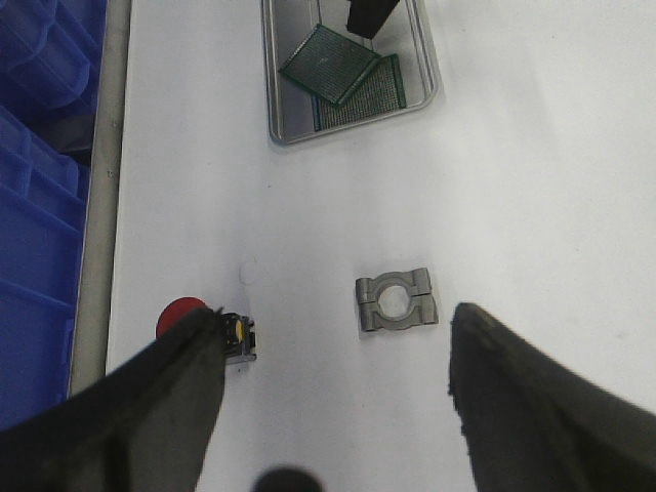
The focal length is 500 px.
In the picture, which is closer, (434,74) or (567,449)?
(567,449)

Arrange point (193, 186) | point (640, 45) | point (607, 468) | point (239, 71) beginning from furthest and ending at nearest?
point (239, 71)
point (193, 186)
point (640, 45)
point (607, 468)

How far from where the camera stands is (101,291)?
42.9 centimetres

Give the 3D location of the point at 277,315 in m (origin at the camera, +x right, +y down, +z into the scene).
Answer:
(-0.039, 0.070, 0.384)

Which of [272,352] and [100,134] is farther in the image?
[100,134]

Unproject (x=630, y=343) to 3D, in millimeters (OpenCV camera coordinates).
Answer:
(182, 73, 306)

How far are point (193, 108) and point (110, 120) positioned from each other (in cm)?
8.2

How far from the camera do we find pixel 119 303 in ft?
1.415

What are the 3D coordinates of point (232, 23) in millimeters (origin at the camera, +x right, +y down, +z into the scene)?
(-99, -204, 515)

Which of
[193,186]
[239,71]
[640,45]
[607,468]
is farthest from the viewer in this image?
[239,71]

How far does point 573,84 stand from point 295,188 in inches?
8.93

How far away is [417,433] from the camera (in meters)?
0.324

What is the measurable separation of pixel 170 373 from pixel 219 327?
0.086ft

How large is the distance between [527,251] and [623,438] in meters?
0.293

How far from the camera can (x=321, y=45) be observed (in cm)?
46.4

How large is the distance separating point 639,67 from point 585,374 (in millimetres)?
224

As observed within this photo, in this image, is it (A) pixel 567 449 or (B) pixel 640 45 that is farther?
(B) pixel 640 45

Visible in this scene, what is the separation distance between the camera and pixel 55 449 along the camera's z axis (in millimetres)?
65

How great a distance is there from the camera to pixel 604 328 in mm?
313

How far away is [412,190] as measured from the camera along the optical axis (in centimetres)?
38.7

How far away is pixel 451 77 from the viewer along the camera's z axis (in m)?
0.413

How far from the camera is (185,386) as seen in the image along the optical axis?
96mm
